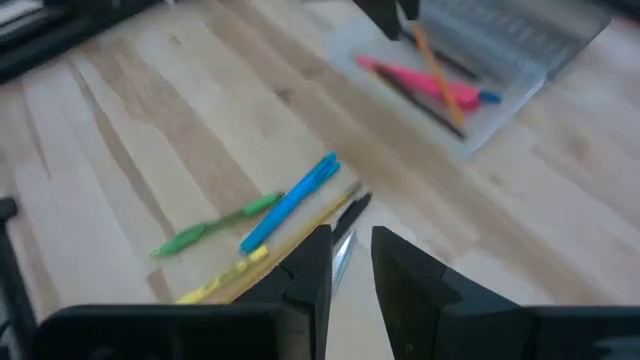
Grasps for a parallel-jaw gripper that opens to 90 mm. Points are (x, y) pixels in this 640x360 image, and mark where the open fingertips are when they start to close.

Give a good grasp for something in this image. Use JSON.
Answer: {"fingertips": [[233, 193], [285, 250]]}

